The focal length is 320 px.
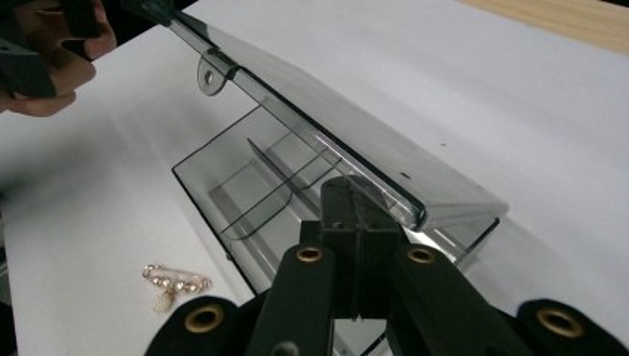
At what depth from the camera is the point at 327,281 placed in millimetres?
62

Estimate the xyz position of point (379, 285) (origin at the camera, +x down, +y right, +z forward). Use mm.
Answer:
(26, 16, 77)

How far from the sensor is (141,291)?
0.789ft

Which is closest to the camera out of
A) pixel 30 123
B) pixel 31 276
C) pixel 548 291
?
pixel 548 291

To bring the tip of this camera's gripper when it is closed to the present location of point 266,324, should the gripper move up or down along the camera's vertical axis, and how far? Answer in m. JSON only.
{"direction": "down", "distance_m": 0.017}

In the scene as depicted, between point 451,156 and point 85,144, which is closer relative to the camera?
point 451,156

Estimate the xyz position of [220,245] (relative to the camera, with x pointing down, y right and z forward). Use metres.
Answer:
(0.052, -0.072, 0.247)

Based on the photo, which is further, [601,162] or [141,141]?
[141,141]

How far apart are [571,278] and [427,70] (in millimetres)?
202

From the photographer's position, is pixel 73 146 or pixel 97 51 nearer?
pixel 97 51

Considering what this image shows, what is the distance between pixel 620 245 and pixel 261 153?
9.82 inches

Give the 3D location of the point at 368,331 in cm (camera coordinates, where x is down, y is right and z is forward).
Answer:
(9.2, 3.3, 19.2)

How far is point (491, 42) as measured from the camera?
30.4 cm

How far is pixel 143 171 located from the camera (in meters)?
0.312

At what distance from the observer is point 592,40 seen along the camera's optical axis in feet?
1.007

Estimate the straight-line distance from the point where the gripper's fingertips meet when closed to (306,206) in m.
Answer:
0.135

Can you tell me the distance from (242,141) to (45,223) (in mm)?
214

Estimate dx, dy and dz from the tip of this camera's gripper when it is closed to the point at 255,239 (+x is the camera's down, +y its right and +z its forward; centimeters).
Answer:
(4.0, -5.2, 13.0)

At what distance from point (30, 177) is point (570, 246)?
1.609ft

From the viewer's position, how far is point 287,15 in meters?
0.411

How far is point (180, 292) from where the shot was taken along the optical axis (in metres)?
0.233

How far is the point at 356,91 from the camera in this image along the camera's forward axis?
12.08 inches

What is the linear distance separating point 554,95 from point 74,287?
41.3 cm

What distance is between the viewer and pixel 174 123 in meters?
0.341

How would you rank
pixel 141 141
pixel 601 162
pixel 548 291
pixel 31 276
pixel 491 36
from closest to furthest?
1. pixel 548 291
2. pixel 601 162
3. pixel 31 276
4. pixel 491 36
5. pixel 141 141

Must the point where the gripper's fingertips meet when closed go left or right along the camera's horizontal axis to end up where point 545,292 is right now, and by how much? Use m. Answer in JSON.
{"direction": "right", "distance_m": 0.123}

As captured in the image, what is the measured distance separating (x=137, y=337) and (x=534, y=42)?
15.99 inches
